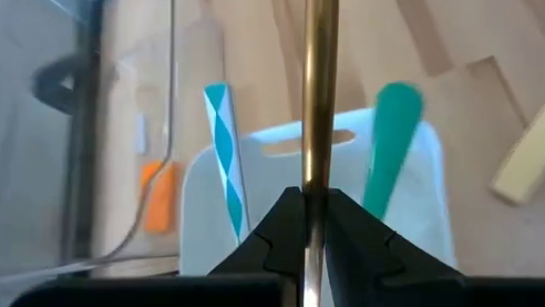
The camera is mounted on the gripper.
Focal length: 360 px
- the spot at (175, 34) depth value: 37 cm
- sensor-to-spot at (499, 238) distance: 20 cm
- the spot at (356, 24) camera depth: 29 cm
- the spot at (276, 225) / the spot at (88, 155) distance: 34 cm
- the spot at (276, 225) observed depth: 8 cm
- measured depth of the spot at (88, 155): 37 cm
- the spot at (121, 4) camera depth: 43 cm
